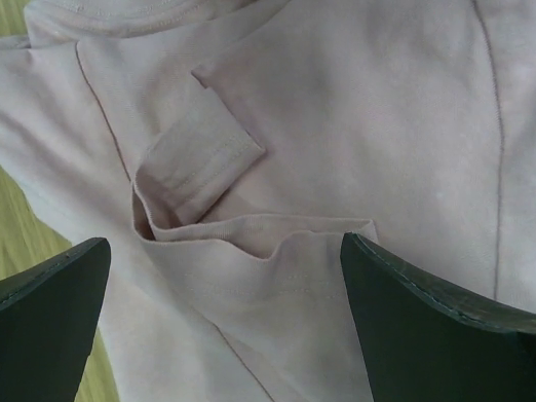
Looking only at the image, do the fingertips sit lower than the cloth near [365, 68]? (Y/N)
Y
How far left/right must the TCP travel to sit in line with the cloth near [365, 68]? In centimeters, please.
5.6 cm right
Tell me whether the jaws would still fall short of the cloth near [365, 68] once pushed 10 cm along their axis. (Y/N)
N
